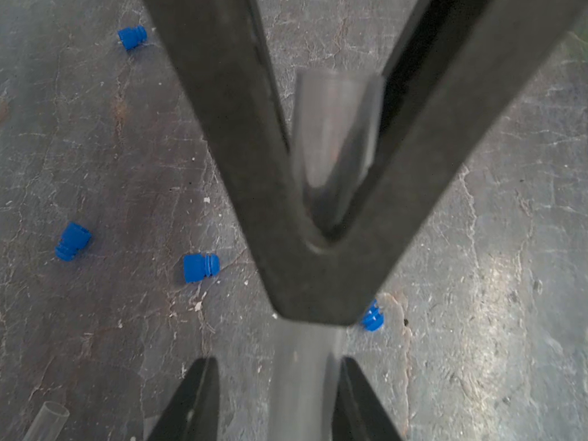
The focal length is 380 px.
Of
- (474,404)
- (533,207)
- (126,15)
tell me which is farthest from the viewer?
(126,15)

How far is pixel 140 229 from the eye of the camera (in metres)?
0.251

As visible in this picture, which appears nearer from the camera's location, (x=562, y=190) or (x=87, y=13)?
(x=562, y=190)

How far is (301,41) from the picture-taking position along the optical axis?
0.295 metres

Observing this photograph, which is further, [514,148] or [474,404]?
[514,148]

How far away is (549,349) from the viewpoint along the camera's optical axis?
0.745ft

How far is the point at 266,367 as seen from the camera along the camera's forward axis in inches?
8.90

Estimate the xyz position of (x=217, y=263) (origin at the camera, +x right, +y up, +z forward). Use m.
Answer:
(-0.048, -0.023, 0.239)

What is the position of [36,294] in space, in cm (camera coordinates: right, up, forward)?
(-16.3, -4.3, 24.0)

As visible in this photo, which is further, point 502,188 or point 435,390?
point 502,188

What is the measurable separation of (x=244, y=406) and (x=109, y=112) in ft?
0.703

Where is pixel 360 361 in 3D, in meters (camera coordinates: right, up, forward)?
(0.036, -0.071, 0.226)

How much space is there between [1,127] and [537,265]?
384 mm

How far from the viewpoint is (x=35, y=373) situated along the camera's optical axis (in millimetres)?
227

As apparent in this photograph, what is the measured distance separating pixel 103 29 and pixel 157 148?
5.12 inches

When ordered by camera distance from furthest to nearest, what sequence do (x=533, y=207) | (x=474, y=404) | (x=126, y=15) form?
(x=126, y=15)
(x=533, y=207)
(x=474, y=404)

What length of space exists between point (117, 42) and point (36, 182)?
4.97 inches

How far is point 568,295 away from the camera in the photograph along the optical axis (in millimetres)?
235

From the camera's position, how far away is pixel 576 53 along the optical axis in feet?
0.935

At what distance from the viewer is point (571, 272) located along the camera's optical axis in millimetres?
239

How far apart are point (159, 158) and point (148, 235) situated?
5.3cm

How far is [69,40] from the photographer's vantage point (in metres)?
0.303

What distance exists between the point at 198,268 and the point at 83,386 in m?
0.087
